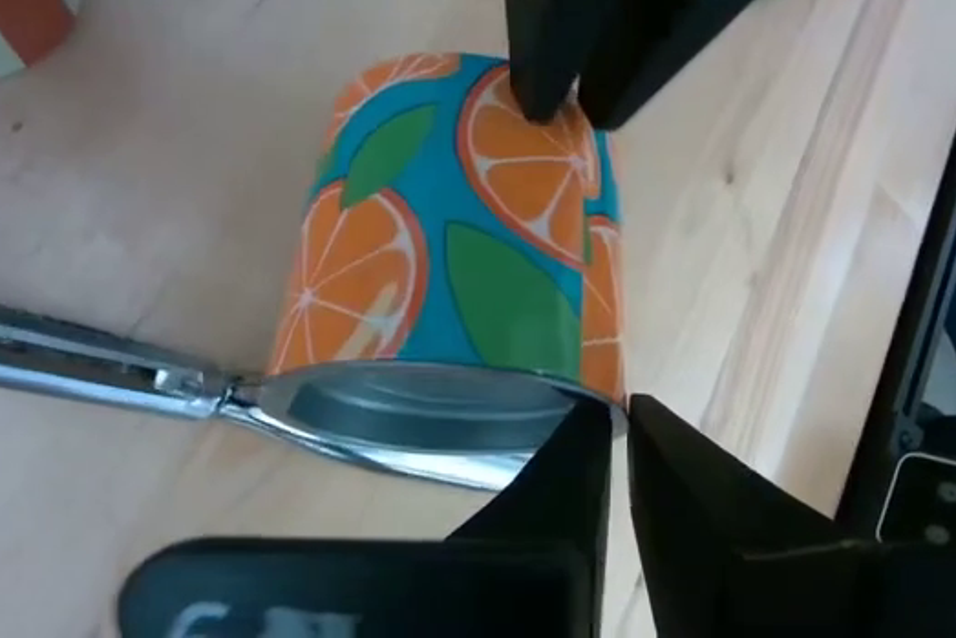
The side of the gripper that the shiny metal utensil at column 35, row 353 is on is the left.
